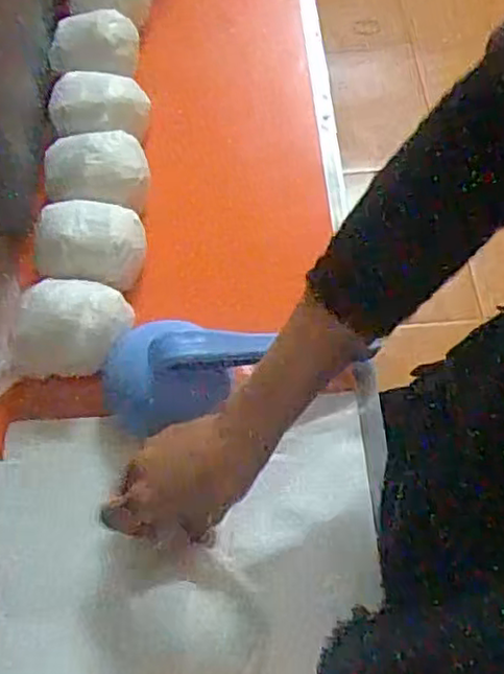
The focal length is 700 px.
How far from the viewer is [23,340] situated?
52.6cm

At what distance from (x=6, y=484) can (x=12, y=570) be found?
0.06 metres

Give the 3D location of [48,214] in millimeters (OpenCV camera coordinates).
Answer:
(-167, -100, 563)

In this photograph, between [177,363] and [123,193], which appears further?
[123,193]

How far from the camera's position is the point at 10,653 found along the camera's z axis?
0.46 metres

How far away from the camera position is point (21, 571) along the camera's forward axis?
0.48 metres

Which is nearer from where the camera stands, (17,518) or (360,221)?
(360,221)

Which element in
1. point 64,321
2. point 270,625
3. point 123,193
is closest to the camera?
point 270,625

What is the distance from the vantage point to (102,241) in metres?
0.56

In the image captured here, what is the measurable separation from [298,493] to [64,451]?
17.9 cm

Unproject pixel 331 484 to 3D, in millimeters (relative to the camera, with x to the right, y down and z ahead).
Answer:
(55, 101, 489)

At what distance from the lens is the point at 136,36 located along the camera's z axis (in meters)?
0.66

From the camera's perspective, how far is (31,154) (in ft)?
1.91

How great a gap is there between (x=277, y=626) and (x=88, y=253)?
312 millimetres

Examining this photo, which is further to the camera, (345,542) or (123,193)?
(123,193)

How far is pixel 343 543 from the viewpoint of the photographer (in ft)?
1.58

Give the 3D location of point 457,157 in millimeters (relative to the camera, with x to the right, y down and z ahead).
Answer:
(100, -88, 340)

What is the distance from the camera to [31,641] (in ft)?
1.52

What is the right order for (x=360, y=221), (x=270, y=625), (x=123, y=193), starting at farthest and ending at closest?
(x=123, y=193) → (x=270, y=625) → (x=360, y=221)

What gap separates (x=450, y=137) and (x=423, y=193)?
0.117 feet

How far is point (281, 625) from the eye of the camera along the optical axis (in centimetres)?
46.6

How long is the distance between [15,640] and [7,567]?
0.153 feet

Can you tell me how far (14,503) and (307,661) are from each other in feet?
0.75
